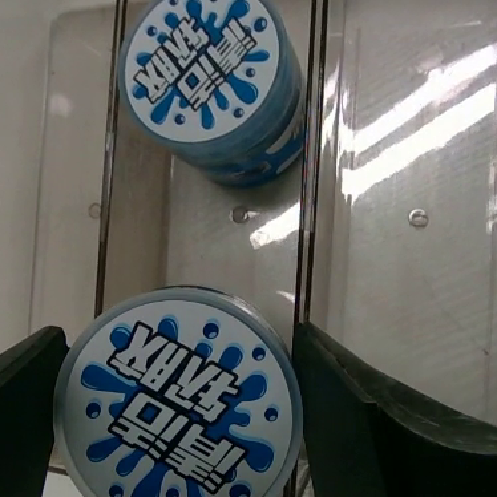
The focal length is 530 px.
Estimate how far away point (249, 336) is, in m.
0.128
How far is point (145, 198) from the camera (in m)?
0.245
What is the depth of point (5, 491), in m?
0.098
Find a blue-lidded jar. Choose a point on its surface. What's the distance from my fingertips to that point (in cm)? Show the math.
Where the fingertips would meet: at (180, 335), depth ≈ 14.9 cm
Blue-lidded jar: at (210, 77), depth ≈ 18.2 cm
Forward = object depth - fingertip depth = 18.2 - 14.9 = 3.3 cm
Right of the fingertips ≈ 0.9 cm
Down from the fingertips ≈ -8.5 cm
Distance = √(forward² + right² + down²) = √(3.3² + 0.9² + (-8.5)²) = 9.2 cm
